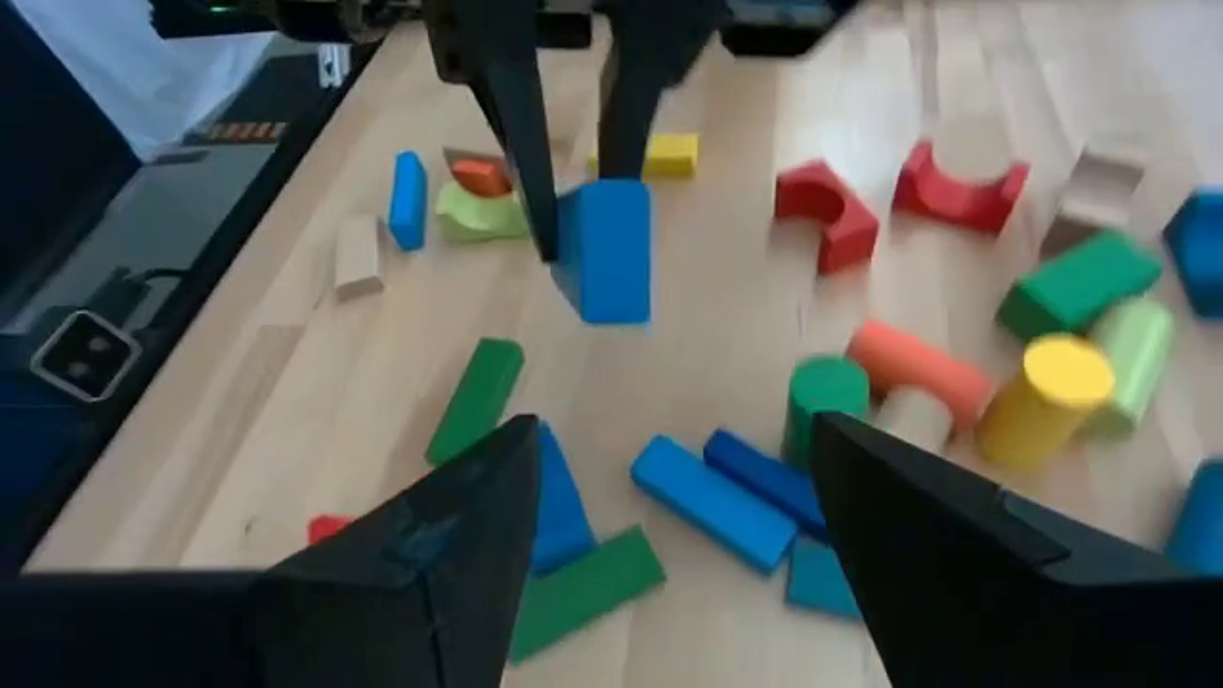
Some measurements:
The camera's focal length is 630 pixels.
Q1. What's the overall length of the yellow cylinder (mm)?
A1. It measures roughly 67 mm.

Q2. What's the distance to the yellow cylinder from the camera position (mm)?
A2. I'd say 232 mm.

